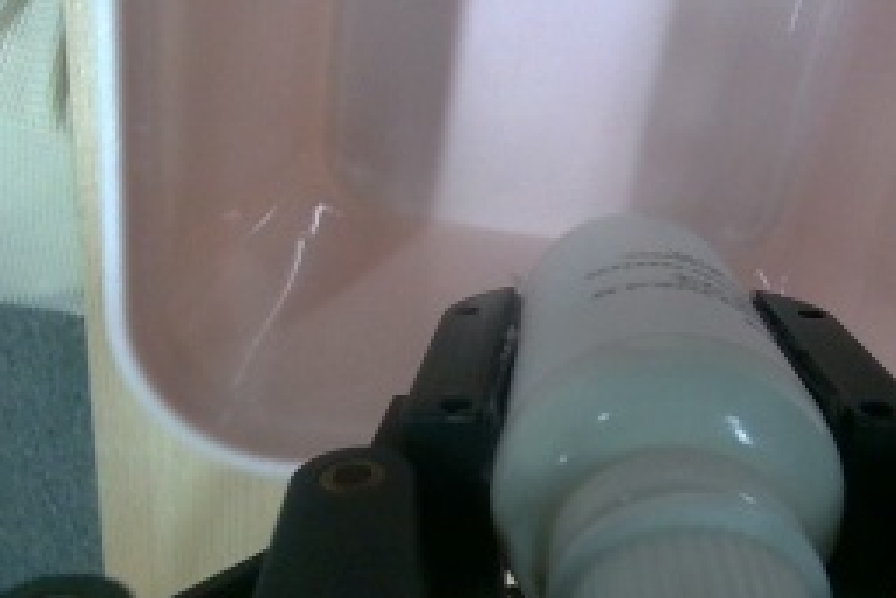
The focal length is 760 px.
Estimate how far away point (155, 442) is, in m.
0.259
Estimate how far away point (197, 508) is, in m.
0.271
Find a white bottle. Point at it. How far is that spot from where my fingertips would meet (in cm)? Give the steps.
Where the fingertips would meet: at (614, 379), depth ≈ 11.2 cm
White bottle: at (666, 463), depth ≈ 6.9 cm
Ahead = object depth - fingertip depth = 6.9 - 11.2 = -4.3 cm
Right of the fingertips ≈ 0.1 cm
Down from the fingertips ≈ 0.4 cm
Total distance = √(ahead² + right² + down²) = √((-4.3)² + 0.1² + 0.4²) = 4.3 cm
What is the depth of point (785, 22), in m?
0.215
